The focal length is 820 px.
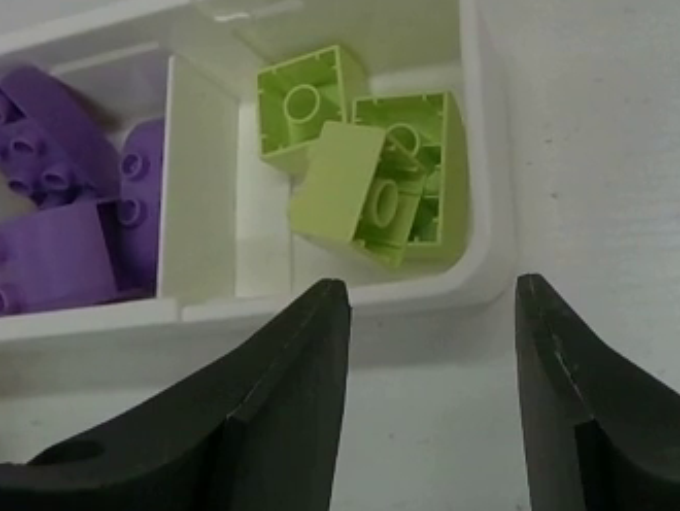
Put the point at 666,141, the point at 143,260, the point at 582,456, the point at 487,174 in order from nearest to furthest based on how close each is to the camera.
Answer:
the point at 582,456 < the point at 487,174 < the point at 666,141 < the point at 143,260

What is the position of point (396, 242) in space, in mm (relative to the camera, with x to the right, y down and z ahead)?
(16, -4, 229)

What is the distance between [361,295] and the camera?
0.649 feet

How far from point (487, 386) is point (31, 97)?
0.563ft

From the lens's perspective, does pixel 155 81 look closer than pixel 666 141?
No

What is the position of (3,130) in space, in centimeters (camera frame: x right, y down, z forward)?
(-10.9, -4.1, 28.1)

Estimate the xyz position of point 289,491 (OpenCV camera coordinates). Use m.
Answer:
(-0.006, 0.028, 0.102)

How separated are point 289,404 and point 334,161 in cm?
11.9

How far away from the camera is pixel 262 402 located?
3.62 inches

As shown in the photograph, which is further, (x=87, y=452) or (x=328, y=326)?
(x=328, y=326)

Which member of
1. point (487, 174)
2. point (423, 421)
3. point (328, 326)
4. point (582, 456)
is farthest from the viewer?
point (423, 421)

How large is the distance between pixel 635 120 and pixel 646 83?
12 millimetres

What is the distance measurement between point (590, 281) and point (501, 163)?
44 millimetres

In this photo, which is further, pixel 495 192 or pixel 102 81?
pixel 102 81

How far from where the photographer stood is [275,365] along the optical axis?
0.340 ft

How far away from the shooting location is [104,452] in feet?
0.257

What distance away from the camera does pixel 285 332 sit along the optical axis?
0.117 m

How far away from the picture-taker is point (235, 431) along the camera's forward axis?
8.4 centimetres

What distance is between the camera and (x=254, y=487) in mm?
87

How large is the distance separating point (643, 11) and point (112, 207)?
7.15 inches

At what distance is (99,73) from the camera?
27.9 cm

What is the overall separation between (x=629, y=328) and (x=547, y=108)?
73mm

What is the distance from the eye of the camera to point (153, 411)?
93 mm
